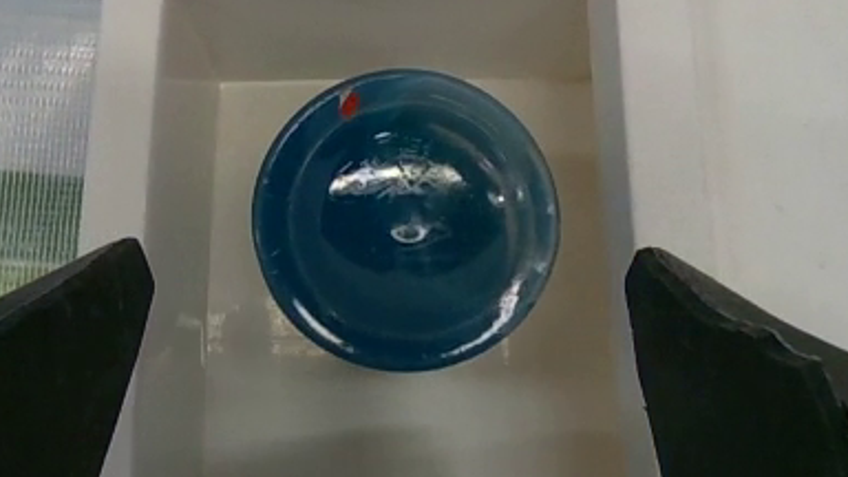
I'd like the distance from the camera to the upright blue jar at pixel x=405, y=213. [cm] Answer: 17.9 centimetres.
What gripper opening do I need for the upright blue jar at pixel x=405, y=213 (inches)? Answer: 2.5 inches.
